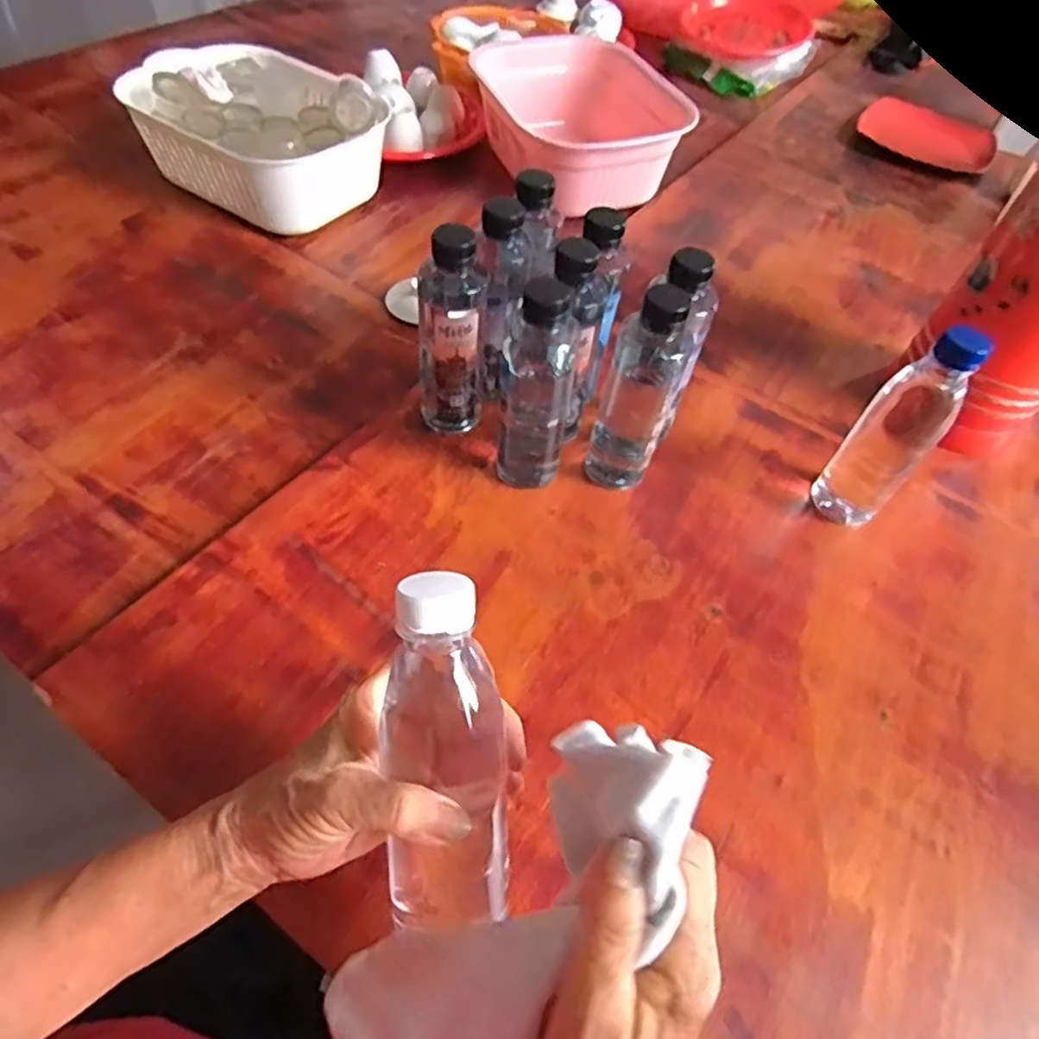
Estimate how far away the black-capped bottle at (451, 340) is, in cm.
54.4
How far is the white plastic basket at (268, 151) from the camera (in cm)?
81.6
